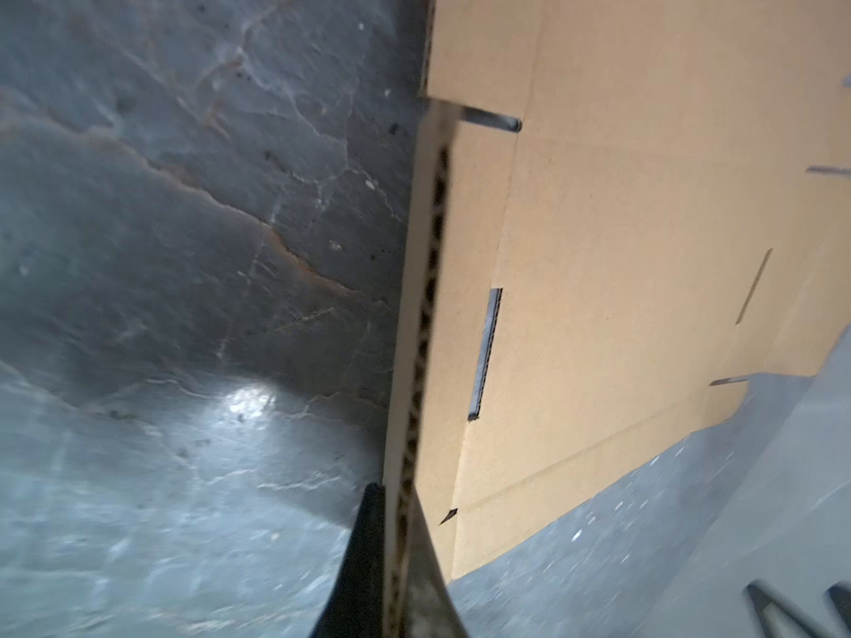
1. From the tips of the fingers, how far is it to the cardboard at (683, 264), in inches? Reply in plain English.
That's about 7.4 inches.
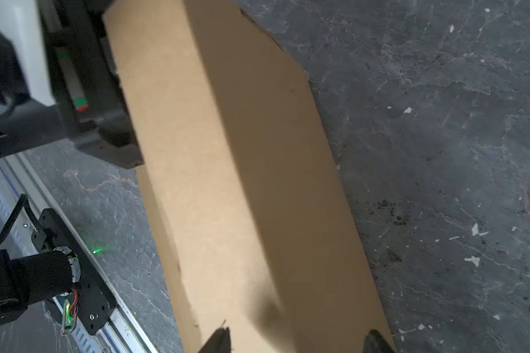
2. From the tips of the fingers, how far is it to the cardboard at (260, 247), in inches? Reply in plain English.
That's about 1.4 inches.
